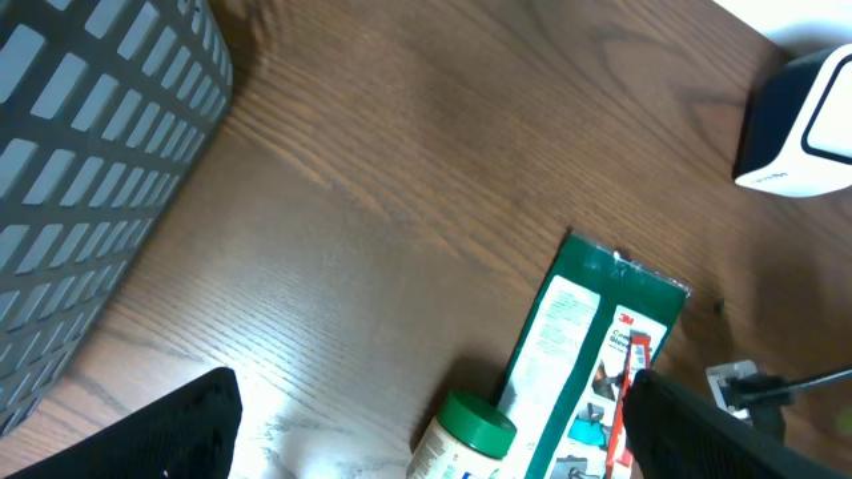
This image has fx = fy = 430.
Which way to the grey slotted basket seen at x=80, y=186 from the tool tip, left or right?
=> Left.
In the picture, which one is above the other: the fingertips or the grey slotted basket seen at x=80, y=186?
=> The grey slotted basket seen at x=80, y=186.
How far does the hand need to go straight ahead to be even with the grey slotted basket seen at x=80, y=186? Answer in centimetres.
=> 12.9 cm.
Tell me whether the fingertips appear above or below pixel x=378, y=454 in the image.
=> Above.
